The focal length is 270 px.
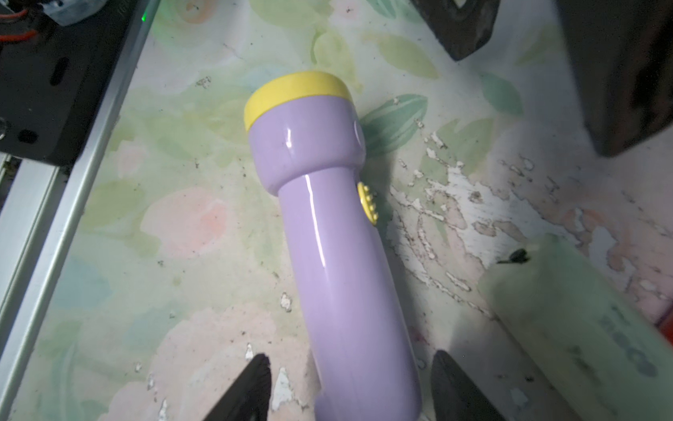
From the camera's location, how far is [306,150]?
95 millimetres

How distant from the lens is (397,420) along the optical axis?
0.089 m

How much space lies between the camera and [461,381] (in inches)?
3.12

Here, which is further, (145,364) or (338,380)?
(145,364)

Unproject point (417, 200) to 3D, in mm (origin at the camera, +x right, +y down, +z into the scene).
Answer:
(40, -5, 130)

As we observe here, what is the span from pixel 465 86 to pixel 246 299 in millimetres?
148

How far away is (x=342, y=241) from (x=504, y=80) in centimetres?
11.8

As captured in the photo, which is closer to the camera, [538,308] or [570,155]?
[538,308]

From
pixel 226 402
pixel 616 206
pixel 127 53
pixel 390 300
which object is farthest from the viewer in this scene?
pixel 127 53

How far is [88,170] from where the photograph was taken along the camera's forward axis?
14.5 centimetres

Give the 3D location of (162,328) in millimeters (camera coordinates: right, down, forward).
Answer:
(-82, 52, 130)

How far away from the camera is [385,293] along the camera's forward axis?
9.8cm

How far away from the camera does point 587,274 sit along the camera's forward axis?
8.6 cm

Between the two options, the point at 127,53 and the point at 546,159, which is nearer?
the point at 546,159

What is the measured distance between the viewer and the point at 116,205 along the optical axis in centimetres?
14.1

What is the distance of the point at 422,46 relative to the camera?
0.468 feet

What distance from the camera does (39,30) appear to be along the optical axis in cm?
14.7

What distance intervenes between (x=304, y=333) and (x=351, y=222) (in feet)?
0.192

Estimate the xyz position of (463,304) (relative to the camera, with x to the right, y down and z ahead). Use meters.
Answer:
(0.057, 0.040, 0.121)

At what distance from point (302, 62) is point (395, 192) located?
0.083m

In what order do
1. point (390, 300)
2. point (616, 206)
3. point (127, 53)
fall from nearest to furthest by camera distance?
point (390, 300), point (616, 206), point (127, 53)

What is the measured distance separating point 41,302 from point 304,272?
0.142 meters

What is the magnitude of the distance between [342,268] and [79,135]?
15.9 centimetres
